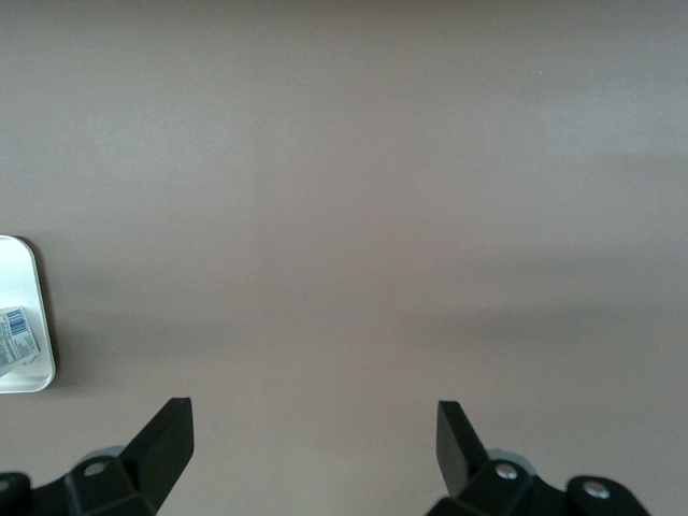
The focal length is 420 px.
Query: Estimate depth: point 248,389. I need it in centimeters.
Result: 57.7 centimeters
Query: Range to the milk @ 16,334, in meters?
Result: 0.548 meters
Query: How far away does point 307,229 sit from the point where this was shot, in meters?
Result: 0.535 meters
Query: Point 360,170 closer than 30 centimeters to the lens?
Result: No
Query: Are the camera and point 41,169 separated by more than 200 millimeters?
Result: Yes
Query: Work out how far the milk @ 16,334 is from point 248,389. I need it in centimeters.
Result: 31.5 centimeters
